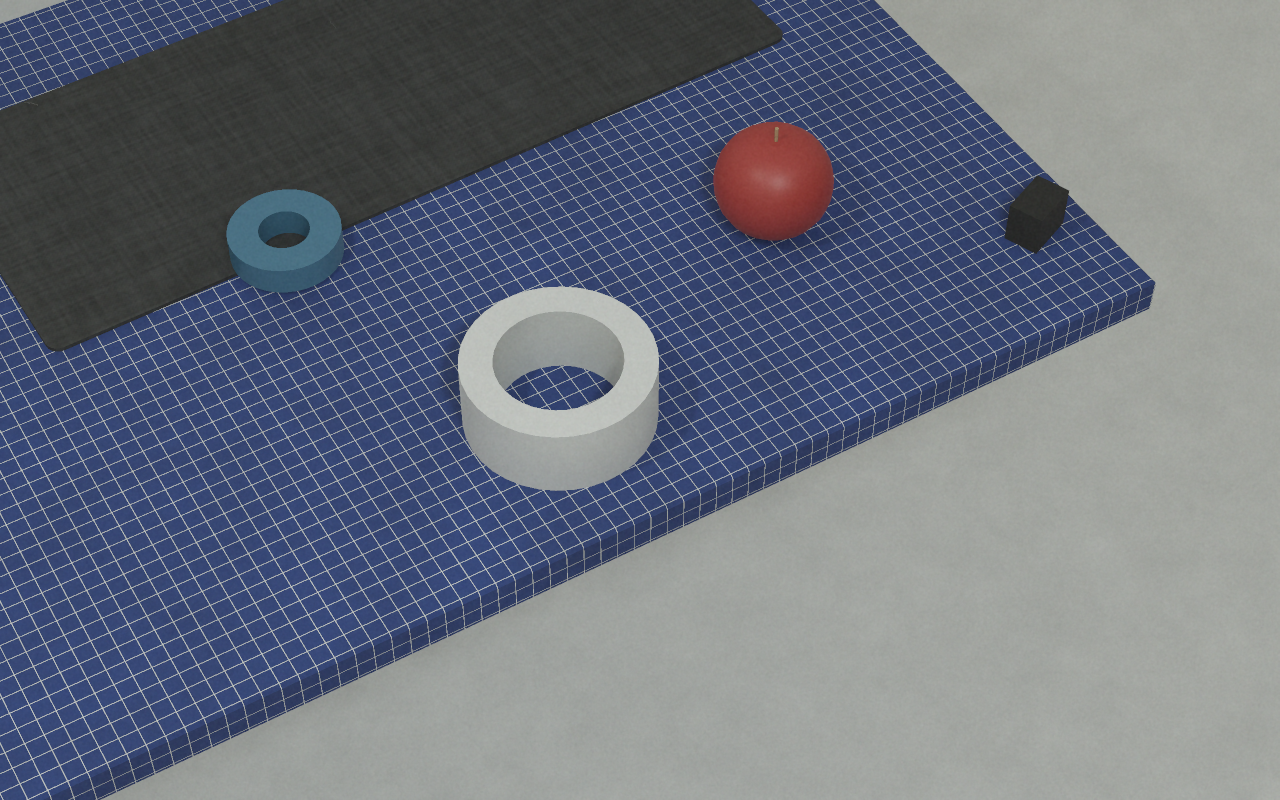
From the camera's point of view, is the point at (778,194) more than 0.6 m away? Yes
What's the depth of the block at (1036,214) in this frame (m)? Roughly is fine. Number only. 1.5
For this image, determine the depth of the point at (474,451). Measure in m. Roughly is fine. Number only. 1.4
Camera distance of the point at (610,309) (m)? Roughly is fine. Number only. 1.4
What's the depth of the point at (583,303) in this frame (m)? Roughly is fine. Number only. 1.4
